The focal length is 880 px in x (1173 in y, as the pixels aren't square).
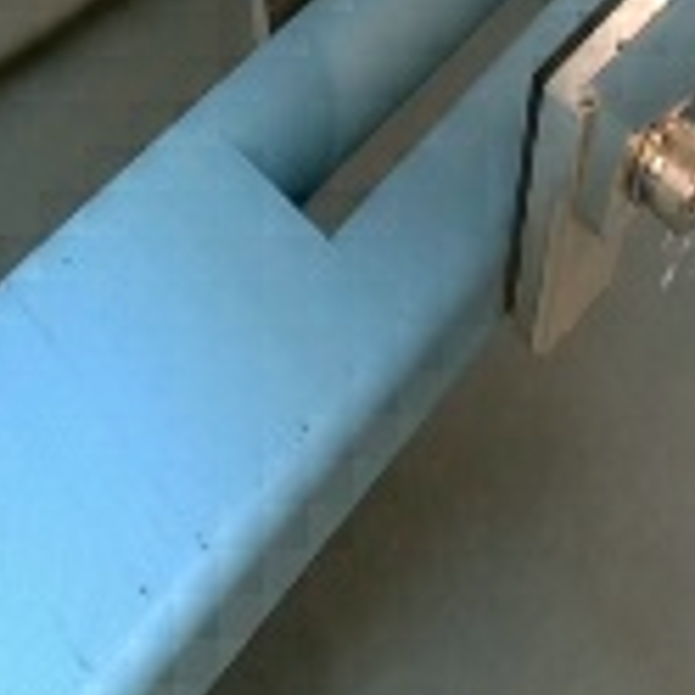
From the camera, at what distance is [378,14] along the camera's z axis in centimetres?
15.6

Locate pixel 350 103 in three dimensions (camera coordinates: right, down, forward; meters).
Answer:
(0.001, -0.032, 0.154)

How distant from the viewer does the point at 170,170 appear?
13.9 cm

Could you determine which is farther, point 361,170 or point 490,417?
point 361,170

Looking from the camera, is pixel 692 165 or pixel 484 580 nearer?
pixel 692 165

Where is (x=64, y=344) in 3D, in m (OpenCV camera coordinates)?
(-0.040, 0.000, 0.125)

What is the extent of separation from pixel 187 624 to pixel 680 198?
0.075 metres

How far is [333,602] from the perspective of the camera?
0.165 meters

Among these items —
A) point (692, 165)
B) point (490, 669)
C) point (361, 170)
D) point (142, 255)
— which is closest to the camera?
point (692, 165)

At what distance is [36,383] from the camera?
0.402 feet

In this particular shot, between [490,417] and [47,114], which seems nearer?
[490,417]

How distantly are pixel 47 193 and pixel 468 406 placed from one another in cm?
11.1

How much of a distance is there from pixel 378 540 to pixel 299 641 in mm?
21

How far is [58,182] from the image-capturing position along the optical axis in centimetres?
21.9

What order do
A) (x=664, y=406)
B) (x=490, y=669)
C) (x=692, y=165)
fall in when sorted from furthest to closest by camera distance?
(x=664, y=406), (x=490, y=669), (x=692, y=165)

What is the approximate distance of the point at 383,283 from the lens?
0.129 meters

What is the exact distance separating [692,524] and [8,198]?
16.7 centimetres

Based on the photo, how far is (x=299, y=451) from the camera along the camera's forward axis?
0.119 metres

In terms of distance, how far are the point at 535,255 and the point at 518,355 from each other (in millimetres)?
66

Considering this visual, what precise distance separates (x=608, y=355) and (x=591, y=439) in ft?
0.057

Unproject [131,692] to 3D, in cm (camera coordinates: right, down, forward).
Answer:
(-2.6, 3.1, 10.7)

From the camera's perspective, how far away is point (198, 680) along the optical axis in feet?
0.378

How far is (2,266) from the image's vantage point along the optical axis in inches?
8.14
